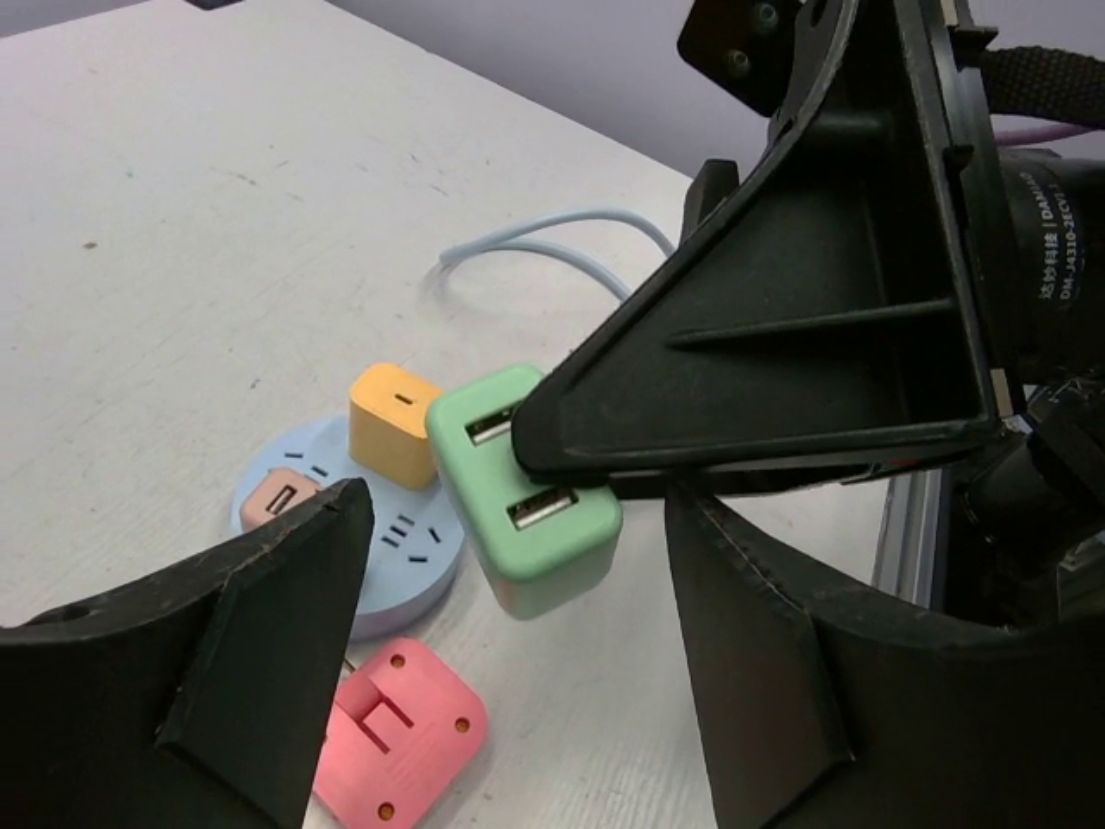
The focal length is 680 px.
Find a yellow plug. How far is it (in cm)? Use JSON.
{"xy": [394, 423], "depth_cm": 27.6}
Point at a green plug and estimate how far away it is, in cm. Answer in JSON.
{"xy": [524, 484], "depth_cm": 12.2}
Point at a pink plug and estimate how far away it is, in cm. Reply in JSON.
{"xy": [396, 726], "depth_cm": 25.6}
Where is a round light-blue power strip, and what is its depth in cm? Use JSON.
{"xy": [411, 565], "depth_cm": 28.5}
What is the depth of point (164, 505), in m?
0.305
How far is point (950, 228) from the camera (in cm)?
11.5
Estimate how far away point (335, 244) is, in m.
0.440
